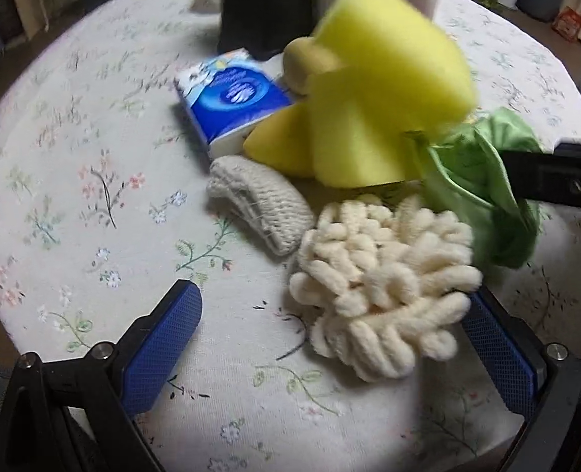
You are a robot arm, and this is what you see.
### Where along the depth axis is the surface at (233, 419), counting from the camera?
11.3 cm

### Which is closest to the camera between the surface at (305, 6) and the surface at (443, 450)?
the surface at (443, 450)

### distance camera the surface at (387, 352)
9.7 cm

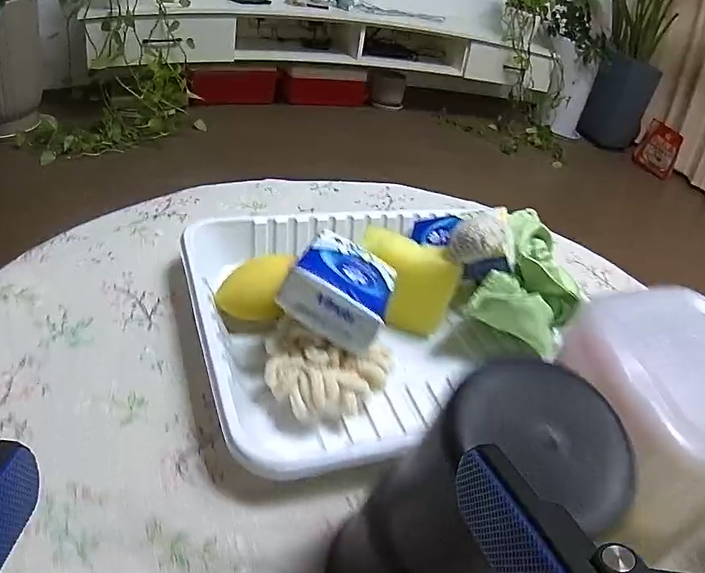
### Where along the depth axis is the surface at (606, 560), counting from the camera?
7.1 cm

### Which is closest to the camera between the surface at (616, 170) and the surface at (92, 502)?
the surface at (92, 502)

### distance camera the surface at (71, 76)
149.5 cm

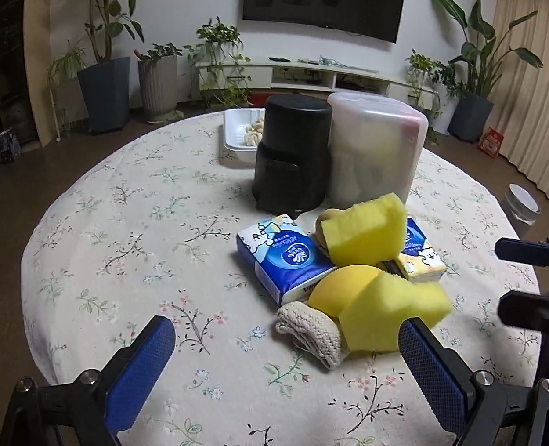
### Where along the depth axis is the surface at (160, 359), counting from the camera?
9.2 cm

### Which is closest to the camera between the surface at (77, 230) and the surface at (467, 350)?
the surface at (467, 350)

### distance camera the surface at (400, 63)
202.4 cm

